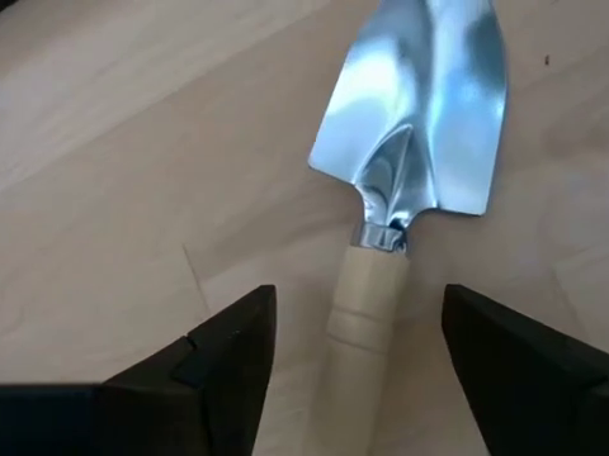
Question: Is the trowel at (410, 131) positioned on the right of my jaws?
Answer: yes

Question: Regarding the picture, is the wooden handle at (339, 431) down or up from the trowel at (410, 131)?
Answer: down

